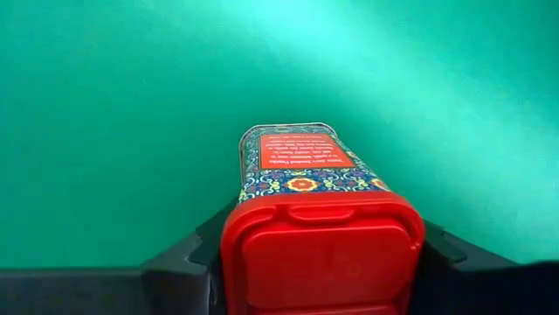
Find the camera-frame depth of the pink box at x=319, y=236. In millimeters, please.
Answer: Roughly 63mm.
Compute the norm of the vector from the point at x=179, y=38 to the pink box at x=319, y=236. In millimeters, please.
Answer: roughly 134mm
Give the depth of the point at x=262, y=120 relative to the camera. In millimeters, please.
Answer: Approximately 159mm.
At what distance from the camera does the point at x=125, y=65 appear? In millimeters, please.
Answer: The camera is 155mm from the point at x=125, y=65.
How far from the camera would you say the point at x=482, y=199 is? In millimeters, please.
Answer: Approximately 165mm.
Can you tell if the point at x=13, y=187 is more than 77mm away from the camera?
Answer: yep
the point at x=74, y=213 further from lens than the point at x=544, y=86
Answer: yep
